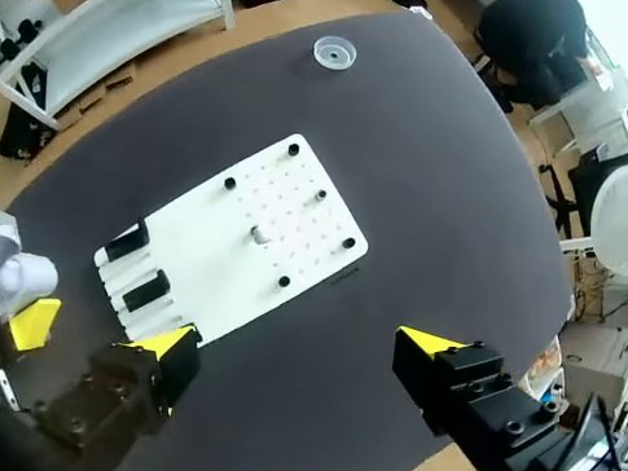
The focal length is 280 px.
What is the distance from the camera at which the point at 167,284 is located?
0.772 ft

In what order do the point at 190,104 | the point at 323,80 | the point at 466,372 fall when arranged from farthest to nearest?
the point at 323,80 → the point at 190,104 → the point at 466,372

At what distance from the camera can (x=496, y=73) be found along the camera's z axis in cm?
106.3

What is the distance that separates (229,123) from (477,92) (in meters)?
0.415

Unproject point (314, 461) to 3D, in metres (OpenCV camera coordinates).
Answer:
(0.003, 0.297, 0.269)

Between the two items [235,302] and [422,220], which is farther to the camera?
[422,220]

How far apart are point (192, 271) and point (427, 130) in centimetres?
35.4

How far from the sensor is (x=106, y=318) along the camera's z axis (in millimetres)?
255

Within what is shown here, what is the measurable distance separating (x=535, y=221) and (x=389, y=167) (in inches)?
11.81

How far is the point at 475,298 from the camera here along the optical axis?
32.5 centimetres

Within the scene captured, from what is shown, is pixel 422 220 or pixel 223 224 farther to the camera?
pixel 422 220

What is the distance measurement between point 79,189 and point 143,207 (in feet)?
0.393

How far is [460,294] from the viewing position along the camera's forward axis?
0.322m

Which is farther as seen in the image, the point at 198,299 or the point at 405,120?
the point at 405,120

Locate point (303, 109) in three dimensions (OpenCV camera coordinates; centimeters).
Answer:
(-1.2, -15.9, 32.0)

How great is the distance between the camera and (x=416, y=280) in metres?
0.315

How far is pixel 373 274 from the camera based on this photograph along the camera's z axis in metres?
0.307

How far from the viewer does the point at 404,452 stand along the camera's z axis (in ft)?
0.941

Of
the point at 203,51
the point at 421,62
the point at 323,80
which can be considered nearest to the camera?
the point at 323,80

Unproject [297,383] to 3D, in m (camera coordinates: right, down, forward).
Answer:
(-0.018, 0.170, 0.281)

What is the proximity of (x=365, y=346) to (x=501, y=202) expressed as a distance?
0.297 metres

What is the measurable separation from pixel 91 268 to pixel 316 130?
1.104ft

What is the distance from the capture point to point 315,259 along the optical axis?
0.968ft
